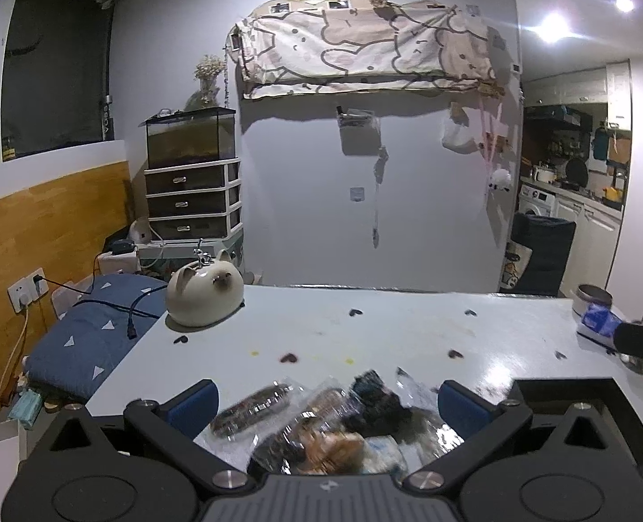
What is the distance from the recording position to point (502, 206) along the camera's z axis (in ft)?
4.041

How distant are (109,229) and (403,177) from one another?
122.0 cm

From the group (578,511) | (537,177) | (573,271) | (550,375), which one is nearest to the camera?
(578,511)

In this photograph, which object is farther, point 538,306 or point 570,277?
point 570,277

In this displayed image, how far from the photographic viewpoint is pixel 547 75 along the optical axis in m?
2.149

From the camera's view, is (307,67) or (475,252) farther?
(475,252)

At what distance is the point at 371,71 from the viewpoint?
1076 millimetres

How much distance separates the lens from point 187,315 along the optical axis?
60.6 cm

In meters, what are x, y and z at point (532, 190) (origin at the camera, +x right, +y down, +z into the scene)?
(1.980, -0.740, 2.652)

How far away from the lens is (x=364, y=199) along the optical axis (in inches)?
51.18

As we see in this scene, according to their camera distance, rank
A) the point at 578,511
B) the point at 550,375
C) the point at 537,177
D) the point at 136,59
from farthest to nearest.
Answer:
the point at 537,177 > the point at 136,59 > the point at 550,375 > the point at 578,511

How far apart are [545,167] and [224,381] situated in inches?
133.75

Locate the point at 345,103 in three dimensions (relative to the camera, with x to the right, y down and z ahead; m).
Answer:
(0.087, -0.603, 1.163)

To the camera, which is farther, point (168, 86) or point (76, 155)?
point (168, 86)

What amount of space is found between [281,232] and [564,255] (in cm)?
135.2

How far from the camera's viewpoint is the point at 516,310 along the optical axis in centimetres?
67.9

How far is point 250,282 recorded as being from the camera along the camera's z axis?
1.393m

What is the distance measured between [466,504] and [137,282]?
1.118 m

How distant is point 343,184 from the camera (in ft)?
4.223

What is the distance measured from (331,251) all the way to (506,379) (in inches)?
38.71

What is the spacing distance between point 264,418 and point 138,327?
59.0 cm

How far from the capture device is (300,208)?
1338 millimetres

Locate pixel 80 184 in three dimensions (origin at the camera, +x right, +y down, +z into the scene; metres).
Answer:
(-0.916, -0.329, 1.009)
